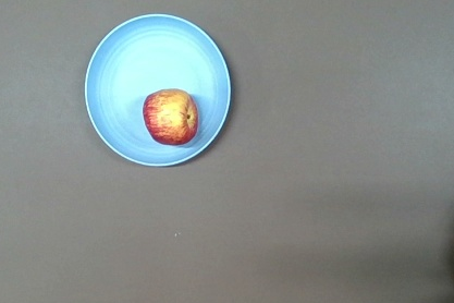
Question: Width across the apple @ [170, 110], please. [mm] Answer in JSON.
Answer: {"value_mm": 69}

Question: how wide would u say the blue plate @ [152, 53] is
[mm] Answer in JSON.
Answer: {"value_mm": 199}

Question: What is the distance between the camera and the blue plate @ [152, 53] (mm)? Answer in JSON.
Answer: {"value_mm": 579}

